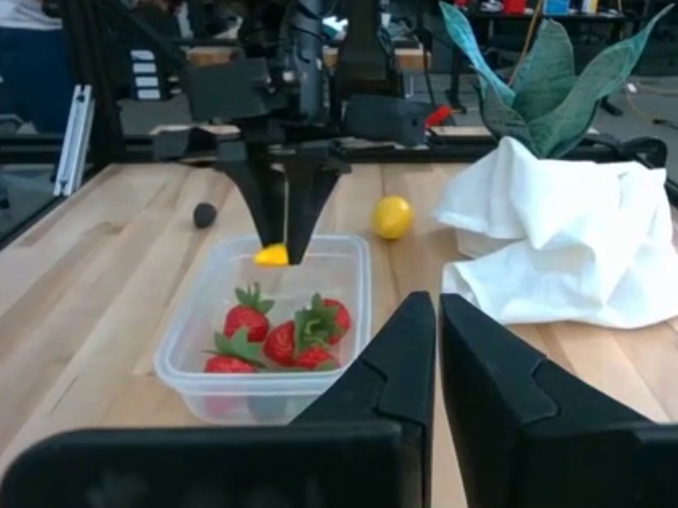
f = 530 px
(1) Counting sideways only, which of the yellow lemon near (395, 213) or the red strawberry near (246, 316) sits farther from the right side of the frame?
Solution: The red strawberry.
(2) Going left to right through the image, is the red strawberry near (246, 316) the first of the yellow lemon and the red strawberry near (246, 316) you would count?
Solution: Yes.
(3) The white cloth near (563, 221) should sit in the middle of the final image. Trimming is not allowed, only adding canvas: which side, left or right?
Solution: Right.
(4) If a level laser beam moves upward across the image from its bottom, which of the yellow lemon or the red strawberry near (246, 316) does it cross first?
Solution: The red strawberry.
